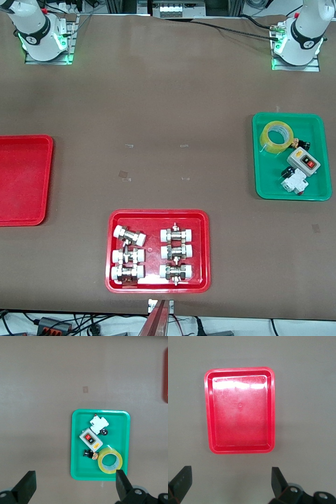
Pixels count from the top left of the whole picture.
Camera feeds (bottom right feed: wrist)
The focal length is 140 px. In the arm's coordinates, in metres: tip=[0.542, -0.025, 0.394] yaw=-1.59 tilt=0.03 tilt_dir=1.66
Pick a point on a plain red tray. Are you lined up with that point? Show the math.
Plain red tray: at (239, 413)
Spot straight below the gripper: (241, 423)
Gap right in the image ≈ -0.007 m
Gap up in the image ≈ 0.043 m
Image right, in the arm's axes = (cos(yaw), sin(yaw)) = (cos(-1.59), sin(-1.59)) = (-0.019, -1.000)
Image up, in the arm's axes = (-sin(yaw), cos(yaw)) = (1.000, -0.019)
Move = gap right × image right + gap up × image up = -0.007 × (-0.019, -1.000) + 0.043 × (1.000, -0.019) = (0.043, 0.006) m
Target = tip + move = (0.542, -0.025) + (0.043, 0.006) = (0.585, -0.019) m
Distance to move = √(0.043² + 0.006²) = 0.043 m
Lined up (within 0.02 m)? 0.043 ≥ 0.02, so no
